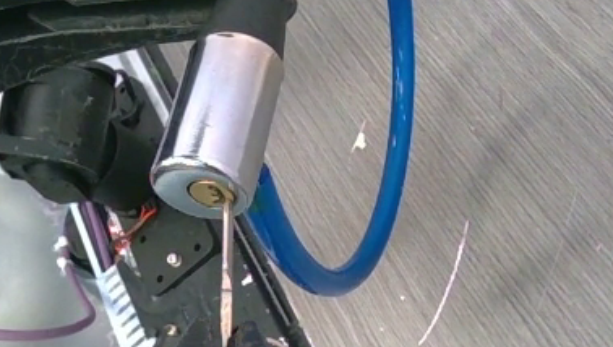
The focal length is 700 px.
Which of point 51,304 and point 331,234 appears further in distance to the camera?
point 51,304

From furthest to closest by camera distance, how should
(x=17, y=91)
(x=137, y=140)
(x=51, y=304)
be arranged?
1. (x=51, y=304)
2. (x=137, y=140)
3. (x=17, y=91)

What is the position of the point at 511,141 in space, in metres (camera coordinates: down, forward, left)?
(-0.018, 0.434, -0.120)

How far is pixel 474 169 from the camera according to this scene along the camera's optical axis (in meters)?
0.440

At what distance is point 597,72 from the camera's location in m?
0.424

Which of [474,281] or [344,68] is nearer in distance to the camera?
[474,281]

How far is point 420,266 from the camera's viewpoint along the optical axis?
0.435 m

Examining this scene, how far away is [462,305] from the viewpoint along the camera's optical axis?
0.414 m

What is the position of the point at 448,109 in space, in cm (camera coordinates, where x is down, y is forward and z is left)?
(-3.9, 46.3, -8.8)

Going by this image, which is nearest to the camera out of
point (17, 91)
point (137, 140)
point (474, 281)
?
point (474, 281)

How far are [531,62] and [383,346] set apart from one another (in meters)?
0.193

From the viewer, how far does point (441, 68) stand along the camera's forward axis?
47.4 cm

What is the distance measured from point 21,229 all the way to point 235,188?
53.9cm

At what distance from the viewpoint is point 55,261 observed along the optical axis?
1.959 feet

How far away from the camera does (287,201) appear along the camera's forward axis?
1.639 ft

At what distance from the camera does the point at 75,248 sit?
1.929 feet

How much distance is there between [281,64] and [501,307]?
271 millimetres

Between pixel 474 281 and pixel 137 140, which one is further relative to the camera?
pixel 137 140

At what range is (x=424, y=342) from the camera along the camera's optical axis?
41.8cm

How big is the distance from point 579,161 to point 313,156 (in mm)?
173

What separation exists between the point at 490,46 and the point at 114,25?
0.317 m

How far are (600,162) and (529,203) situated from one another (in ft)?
0.139

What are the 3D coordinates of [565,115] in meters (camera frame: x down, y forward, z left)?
(-0.032, 0.424, -0.147)
